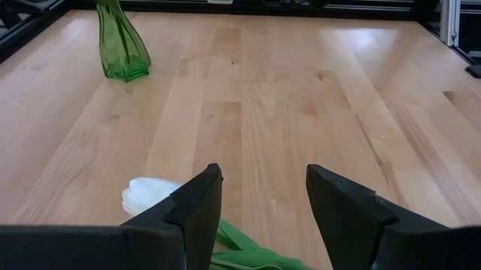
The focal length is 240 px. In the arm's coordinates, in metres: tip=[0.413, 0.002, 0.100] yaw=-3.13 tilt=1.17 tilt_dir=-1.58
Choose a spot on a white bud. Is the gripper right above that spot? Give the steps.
White bud: at (150, 196)
Where the gripper would land: (252, 258)
Gap right in the picture ~ -0.068 m
Gap up in the picture ~ 0.022 m
Picture right, in the arm's axes = (cos(yaw), sin(yaw)) = (cos(-3.13), sin(-3.13)) = (-1.000, -0.012)
Picture up, in the arm's axes = (-sin(yaw), cos(yaw)) = (0.012, -1.000)
Move = gap right * picture right + gap up * picture up = -0.068 * (-1.000, -0.012) + 0.022 * (0.012, -1.000) = (0.068, -0.021) m
Target = tip + move = (0.413, 0.002) + (0.068, -0.021) = (0.481, -0.019) m
Length of the move = sqrt(0.068**2 + (-0.021)**2) = 0.071 m
Lined up (within 0.02 m)? 0.071 >= 0.02, so no
